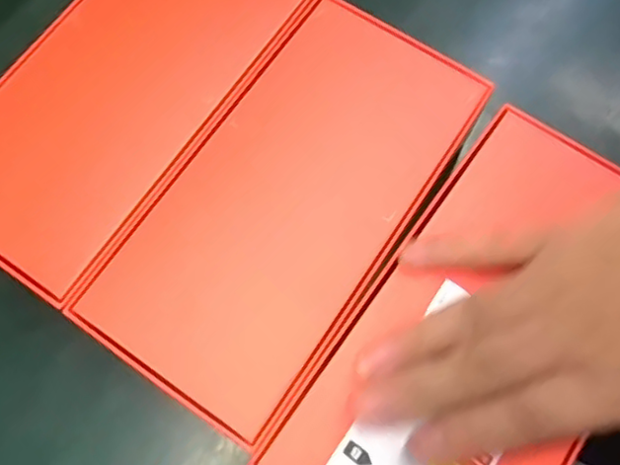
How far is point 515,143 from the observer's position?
26.4 cm

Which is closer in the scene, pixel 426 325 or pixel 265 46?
pixel 426 325

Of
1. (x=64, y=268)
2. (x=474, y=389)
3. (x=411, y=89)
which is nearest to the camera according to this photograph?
(x=474, y=389)

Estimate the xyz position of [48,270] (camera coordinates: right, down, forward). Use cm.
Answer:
(-10.4, 1.5, 25.0)

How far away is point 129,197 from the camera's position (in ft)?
0.892

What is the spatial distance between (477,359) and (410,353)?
0.023 meters

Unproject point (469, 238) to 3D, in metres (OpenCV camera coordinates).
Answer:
(0.061, 0.002, 0.244)

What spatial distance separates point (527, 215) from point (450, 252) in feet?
0.108

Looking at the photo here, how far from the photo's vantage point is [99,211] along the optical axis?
26.8 centimetres

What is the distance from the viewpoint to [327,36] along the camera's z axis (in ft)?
0.934

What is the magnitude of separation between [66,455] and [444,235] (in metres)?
0.209

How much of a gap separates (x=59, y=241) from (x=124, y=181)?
0.125 feet

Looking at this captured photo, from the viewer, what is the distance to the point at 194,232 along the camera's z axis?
11.03 inches

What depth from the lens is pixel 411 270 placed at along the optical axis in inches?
9.69

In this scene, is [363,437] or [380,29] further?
[380,29]

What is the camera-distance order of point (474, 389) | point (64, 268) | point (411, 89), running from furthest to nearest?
point (411, 89), point (64, 268), point (474, 389)

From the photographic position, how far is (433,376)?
224mm

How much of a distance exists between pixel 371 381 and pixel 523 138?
0.395ft

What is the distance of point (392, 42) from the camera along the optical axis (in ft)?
0.923

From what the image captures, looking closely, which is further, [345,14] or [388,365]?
[345,14]

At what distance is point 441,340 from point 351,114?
111 mm

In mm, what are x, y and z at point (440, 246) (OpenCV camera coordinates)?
(50, 5, 245)

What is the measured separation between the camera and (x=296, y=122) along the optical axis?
0.939ft
